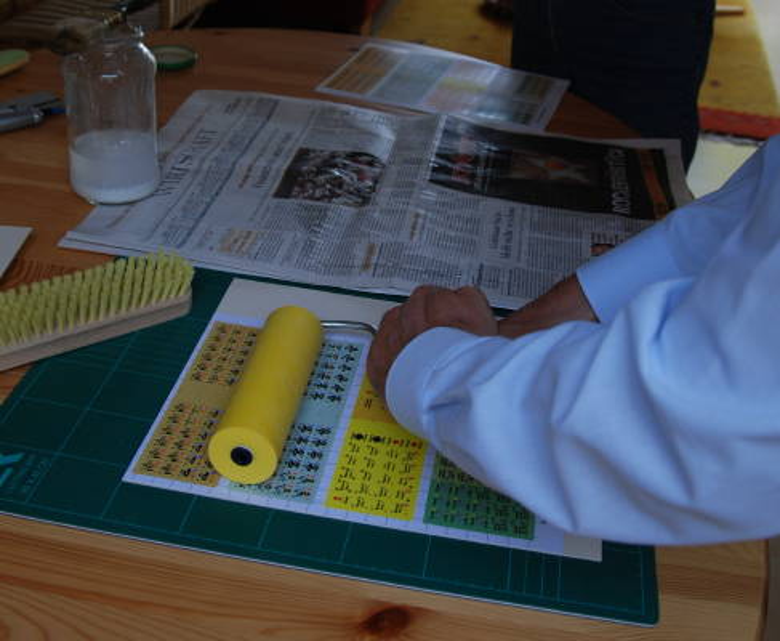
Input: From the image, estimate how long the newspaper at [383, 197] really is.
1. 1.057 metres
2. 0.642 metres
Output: 2.
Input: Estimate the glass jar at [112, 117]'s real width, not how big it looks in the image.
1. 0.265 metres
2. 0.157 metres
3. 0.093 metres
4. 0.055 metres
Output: 3.
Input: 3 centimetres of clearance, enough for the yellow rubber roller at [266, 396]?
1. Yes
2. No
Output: 2.
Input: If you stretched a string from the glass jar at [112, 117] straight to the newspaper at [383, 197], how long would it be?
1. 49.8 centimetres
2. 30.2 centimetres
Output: 2.
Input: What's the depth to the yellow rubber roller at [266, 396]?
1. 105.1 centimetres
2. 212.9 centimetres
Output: 1.
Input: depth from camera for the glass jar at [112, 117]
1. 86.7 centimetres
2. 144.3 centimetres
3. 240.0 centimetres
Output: 2.
